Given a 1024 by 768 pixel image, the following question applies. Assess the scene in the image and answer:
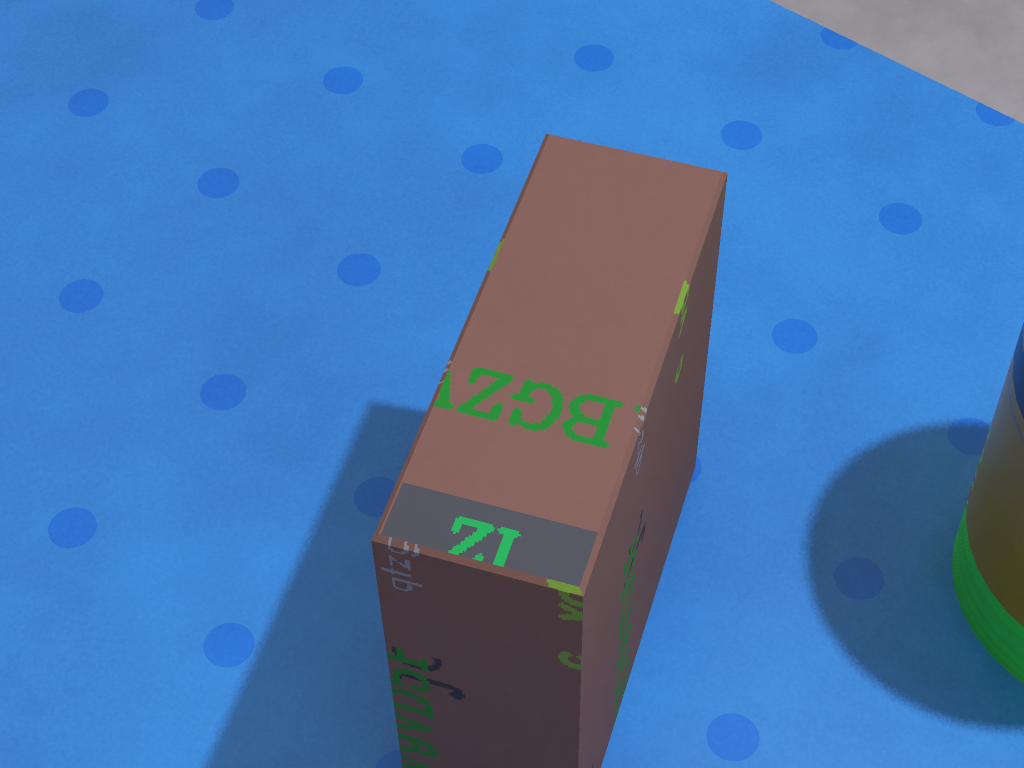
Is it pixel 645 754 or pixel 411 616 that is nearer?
pixel 411 616

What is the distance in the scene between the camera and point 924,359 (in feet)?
1.210

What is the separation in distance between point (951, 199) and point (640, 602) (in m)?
0.132

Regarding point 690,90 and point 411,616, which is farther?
point 690,90

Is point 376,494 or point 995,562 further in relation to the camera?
point 376,494

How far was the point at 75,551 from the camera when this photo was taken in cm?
34.4

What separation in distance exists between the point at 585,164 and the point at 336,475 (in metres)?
0.093

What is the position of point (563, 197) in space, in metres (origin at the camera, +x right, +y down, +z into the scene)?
(0.008, -0.029, 0.286)

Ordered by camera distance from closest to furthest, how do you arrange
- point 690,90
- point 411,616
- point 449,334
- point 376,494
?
point 411,616 < point 376,494 < point 449,334 < point 690,90

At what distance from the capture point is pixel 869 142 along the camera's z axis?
15.98 inches

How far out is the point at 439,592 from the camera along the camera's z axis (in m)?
0.255

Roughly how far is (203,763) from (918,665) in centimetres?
12.5

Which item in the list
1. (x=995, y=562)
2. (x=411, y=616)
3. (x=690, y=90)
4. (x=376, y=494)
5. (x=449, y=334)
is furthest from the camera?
(x=690, y=90)

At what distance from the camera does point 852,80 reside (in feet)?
1.371

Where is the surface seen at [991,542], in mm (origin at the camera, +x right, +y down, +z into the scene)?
(81, 27, 313)

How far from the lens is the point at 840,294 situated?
38.0 centimetres

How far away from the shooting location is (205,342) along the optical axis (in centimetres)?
37.4

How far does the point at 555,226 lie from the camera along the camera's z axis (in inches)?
11.12

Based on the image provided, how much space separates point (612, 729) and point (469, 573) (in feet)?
0.269

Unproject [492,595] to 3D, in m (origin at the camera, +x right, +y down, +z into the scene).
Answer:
(-0.003, 0.028, 0.251)

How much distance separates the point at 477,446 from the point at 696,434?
91 millimetres

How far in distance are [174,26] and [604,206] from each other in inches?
7.19

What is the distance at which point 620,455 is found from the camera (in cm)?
25.6
